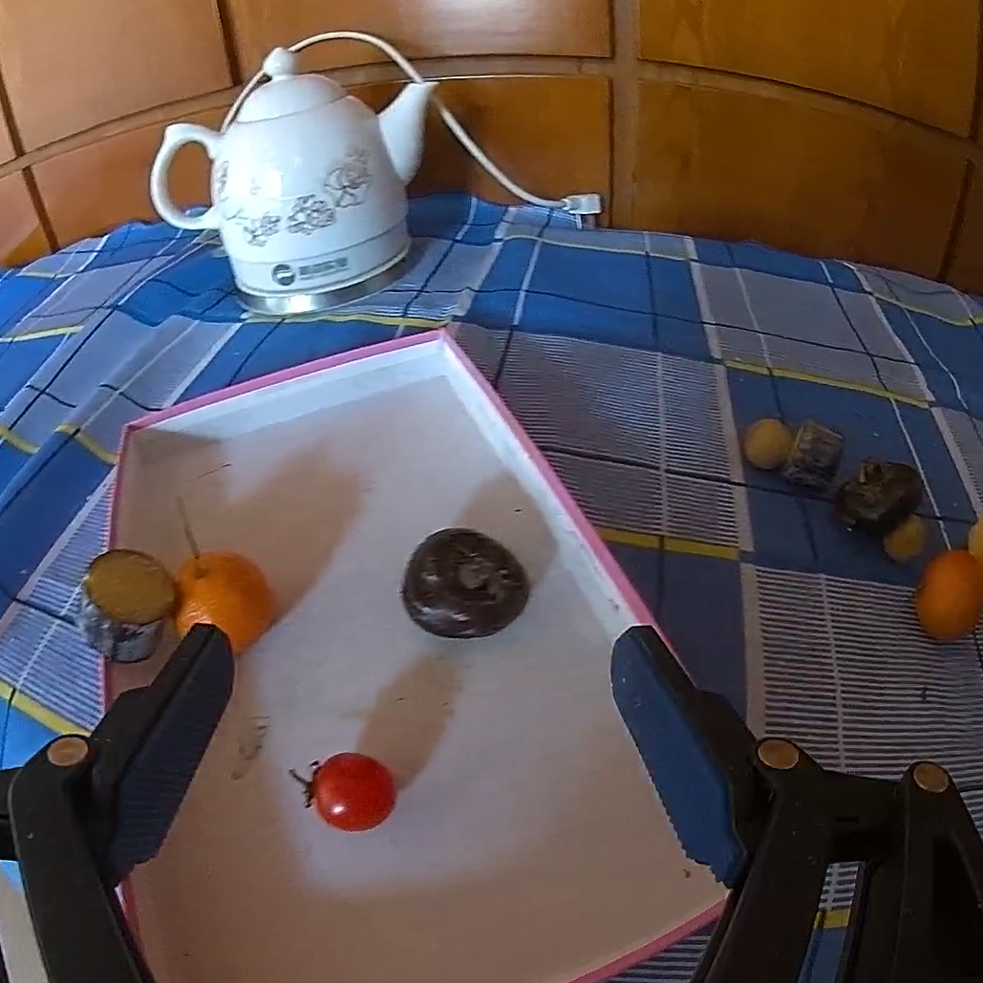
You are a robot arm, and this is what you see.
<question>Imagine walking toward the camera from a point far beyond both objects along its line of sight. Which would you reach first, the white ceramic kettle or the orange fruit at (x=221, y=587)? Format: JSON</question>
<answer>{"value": "the white ceramic kettle"}</answer>
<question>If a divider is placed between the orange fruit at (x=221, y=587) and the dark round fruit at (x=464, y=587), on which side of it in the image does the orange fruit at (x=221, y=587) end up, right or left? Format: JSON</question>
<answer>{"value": "left"}</answer>
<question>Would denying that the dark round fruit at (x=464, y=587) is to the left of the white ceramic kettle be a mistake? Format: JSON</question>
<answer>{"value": "no"}</answer>
